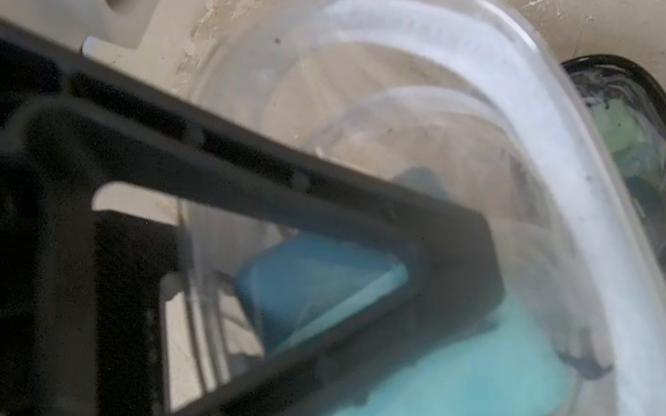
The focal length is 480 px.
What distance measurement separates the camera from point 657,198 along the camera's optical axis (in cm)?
20.0

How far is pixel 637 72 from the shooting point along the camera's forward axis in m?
0.218

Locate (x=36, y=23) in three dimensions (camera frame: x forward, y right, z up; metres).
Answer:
(0.111, -0.061, 0.035)

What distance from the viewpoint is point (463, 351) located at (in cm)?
7.4

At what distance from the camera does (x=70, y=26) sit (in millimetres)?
116

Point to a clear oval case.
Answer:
(617, 297)

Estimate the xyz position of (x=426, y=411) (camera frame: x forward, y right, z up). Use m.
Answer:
(0.070, 0.014, -0.029)

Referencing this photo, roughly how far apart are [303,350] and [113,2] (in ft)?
0.312

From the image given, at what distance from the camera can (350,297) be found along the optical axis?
0.074m

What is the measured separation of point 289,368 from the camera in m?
0.060

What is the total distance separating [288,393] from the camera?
60mm

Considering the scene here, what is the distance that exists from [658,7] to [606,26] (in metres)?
0.026

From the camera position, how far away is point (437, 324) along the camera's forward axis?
70mm
